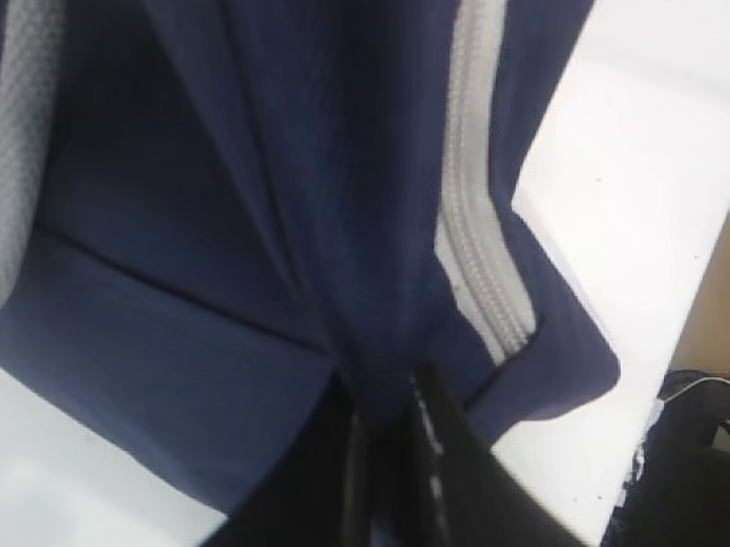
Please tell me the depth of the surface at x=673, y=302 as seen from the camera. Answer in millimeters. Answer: approximately 308mm
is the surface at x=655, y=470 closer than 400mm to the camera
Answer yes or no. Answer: no
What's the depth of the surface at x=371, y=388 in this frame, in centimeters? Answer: approximately 10.6cm
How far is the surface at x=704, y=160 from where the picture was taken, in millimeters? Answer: approximately 326mm
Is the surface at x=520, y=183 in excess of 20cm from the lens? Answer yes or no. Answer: yes
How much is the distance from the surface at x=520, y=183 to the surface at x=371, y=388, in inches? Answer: approximately 9.3in
